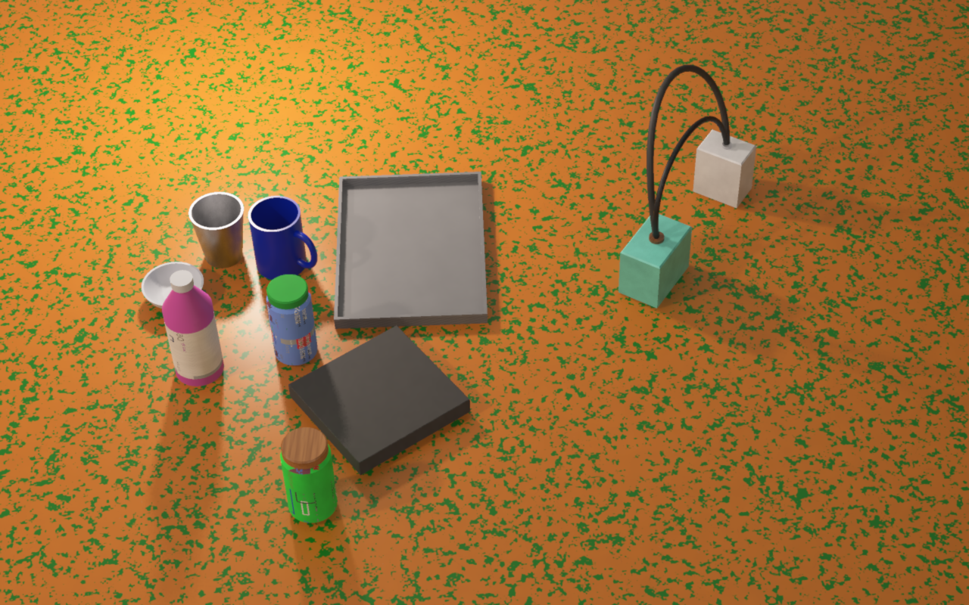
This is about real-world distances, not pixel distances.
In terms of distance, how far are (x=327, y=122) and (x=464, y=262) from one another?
1.294 feet

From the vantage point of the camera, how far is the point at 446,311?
253.8cm

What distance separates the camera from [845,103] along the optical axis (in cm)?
284.2

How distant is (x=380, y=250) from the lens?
2627mm

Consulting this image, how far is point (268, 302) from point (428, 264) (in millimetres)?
295

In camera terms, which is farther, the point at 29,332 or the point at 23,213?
the point at 23,213

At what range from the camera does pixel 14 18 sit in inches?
119.91

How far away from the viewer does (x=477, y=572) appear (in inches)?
87.67

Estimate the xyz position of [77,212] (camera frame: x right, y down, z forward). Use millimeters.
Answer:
(-621, -138, 2704)

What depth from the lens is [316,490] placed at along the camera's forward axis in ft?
7.33

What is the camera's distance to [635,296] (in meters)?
2.54

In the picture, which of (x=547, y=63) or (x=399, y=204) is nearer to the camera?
(x=399, y=204)

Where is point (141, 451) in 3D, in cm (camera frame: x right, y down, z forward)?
(-45.9, 20.0, 237.4)

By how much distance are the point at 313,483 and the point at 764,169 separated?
3.069ft

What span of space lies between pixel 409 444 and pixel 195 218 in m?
0.50

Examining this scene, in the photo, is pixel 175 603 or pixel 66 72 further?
pixel 66 72

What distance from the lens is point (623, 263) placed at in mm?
2512
